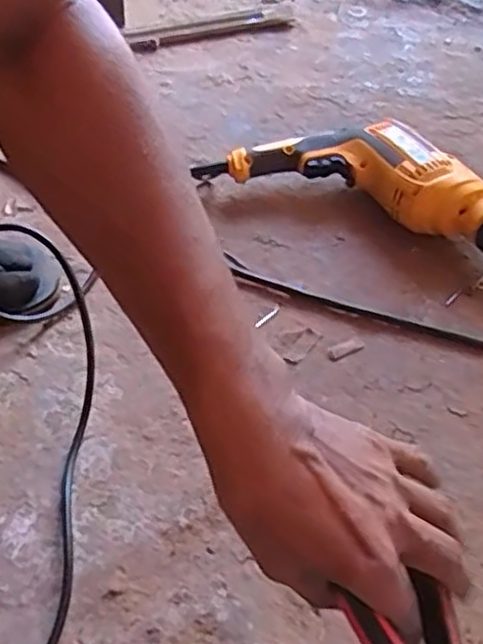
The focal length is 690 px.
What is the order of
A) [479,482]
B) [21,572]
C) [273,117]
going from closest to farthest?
[21,572], [479,482], [273,117]

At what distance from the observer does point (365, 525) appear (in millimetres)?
323

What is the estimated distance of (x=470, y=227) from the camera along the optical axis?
0.662 metres

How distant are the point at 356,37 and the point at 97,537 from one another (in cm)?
79.9

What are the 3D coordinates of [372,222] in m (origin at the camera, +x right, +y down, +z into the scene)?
(0.138, -0.108, 0.717)

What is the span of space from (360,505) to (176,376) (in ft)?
0.341

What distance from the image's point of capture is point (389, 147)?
0.688 metres

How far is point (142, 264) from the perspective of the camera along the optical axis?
1.059 feet

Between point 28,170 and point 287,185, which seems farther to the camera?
point 287,185

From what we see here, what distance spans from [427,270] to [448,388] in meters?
0.141

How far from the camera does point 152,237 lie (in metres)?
0.322

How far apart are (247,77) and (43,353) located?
1.657 feet

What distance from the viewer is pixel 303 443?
1.082 ft

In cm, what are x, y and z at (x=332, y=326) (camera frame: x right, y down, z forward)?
(8.2, 0.1, 62.5)

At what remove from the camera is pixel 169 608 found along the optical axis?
1.536 feet

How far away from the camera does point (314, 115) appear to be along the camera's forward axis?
2.787ft

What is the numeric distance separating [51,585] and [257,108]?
600 millimetres

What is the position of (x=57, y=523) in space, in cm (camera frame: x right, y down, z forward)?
(-12.7, 13.6, 50.0)

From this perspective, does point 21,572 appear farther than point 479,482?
No

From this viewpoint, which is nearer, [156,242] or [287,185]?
[156,242]

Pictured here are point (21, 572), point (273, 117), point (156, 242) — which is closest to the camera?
point (156, 242)

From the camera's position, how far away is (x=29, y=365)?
58.3cm

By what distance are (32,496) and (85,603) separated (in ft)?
0.281
